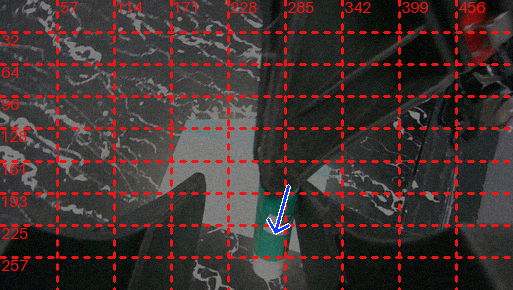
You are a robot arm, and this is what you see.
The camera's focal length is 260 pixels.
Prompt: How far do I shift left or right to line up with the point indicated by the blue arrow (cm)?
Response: right: 1.4

